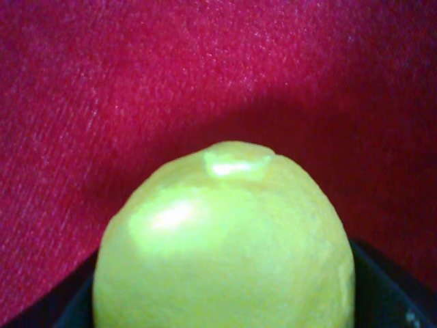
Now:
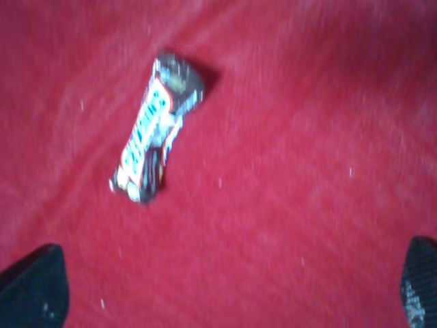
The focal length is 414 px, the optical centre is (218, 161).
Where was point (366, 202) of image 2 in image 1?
out of view
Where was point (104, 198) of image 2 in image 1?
out of view
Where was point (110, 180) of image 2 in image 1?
out of view
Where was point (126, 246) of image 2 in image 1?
out of view
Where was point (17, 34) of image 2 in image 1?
out of view
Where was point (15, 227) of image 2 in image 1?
out of view
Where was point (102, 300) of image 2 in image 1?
out of view
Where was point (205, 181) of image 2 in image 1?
out of view
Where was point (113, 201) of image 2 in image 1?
out of view
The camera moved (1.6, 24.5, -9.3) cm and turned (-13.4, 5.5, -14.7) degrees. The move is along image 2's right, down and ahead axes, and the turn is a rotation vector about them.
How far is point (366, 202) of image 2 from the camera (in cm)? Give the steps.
In image 1: out of view, so can't triangulate
Depth by eye ≈ 32.2 cm
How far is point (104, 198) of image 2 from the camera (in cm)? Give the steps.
In image 1: out of view, so can't triangulate
Depth by eye ≈ 34.1 cm
